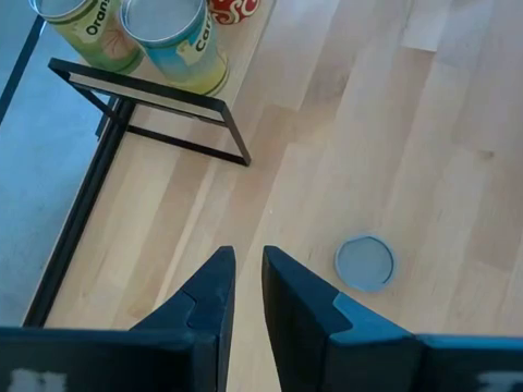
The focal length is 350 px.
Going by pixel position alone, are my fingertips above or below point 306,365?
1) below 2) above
2
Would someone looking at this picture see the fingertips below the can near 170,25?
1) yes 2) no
1
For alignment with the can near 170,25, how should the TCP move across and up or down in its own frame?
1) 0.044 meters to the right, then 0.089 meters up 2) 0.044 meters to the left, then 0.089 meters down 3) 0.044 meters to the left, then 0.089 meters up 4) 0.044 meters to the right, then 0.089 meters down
3
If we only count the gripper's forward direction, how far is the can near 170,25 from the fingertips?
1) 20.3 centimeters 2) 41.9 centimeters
1
